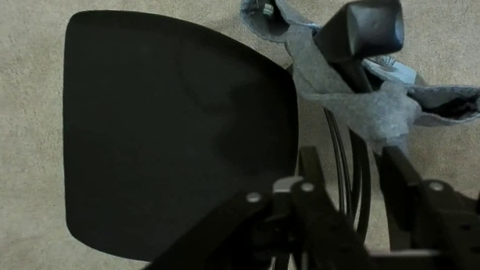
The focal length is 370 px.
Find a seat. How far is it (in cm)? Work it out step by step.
Position in the image: (172, 142)
Endpoints: (63, 136), (298, 136)
Apparent size = 298 - 63 = 235 px
Real size ≈ 42.3 cm
Depth = focal length * real size / apparent size = 370 * 42.3 / 235 = 66.6 cm
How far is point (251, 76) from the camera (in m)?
0.623
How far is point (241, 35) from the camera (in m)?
1.057
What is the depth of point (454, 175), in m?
1.038
